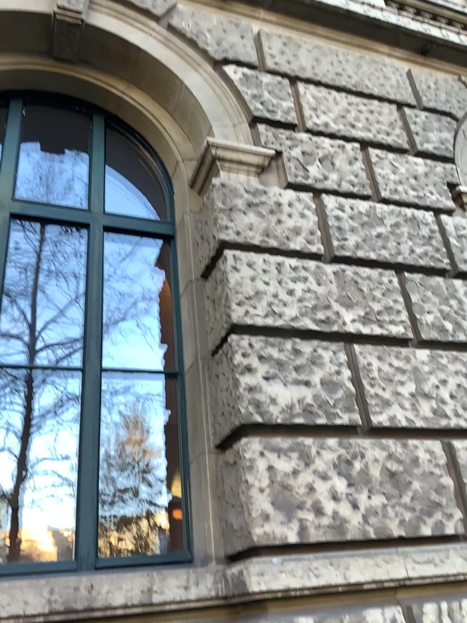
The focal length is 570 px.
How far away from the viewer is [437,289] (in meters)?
3.43

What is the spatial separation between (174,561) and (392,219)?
7.75 ft

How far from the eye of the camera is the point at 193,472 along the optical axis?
9.39 ft

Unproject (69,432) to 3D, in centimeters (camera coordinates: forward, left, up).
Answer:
(295, 84, -62)

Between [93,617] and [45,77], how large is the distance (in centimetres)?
321

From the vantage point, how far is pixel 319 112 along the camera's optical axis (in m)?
3.96

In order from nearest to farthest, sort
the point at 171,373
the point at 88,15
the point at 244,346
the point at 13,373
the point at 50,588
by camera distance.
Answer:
the point at 50,588 < the point at 244,346 < the point at 13,373 < the point at 171,373 < the point at 88,15

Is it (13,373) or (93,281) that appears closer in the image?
(13,373)

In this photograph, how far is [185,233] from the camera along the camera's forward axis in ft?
11.3

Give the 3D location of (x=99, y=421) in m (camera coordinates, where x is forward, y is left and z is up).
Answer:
(3.00, 0.70, -0.58)

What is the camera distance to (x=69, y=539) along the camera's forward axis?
2.72 meters

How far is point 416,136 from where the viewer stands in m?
4.19

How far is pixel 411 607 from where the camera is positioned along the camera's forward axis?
244cm

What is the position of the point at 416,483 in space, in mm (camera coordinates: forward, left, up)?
(2733, -871, -817)

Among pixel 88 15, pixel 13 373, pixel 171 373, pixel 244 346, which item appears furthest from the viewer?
pixel 88 15

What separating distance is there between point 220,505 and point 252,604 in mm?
436

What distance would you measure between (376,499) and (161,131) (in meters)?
2.69

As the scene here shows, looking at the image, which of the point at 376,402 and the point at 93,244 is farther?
the point at 93,244

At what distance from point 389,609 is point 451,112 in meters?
3.71

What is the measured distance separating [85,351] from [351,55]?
10.3ft

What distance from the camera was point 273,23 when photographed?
14.2 ft

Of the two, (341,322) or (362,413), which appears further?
(341,322)

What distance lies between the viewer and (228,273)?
2985 mm
